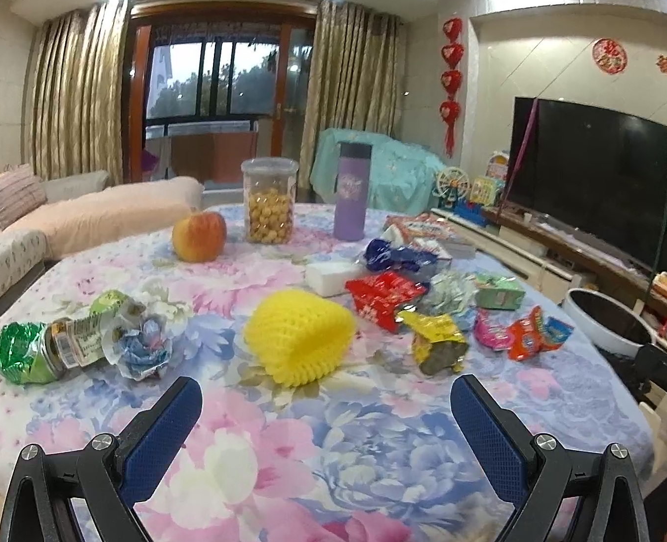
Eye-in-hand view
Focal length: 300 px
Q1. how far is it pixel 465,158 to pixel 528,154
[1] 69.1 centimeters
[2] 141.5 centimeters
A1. 1

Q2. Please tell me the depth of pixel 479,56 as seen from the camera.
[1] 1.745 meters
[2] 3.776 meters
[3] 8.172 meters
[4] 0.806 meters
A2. 1

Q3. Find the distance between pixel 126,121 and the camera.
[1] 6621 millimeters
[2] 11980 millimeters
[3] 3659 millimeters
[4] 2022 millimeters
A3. 4

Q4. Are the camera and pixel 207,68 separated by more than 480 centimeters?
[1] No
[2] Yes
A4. 1

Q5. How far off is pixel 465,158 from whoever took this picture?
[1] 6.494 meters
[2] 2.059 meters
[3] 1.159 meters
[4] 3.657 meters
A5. 2

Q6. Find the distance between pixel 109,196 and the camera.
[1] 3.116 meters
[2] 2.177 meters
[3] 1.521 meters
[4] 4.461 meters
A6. 3

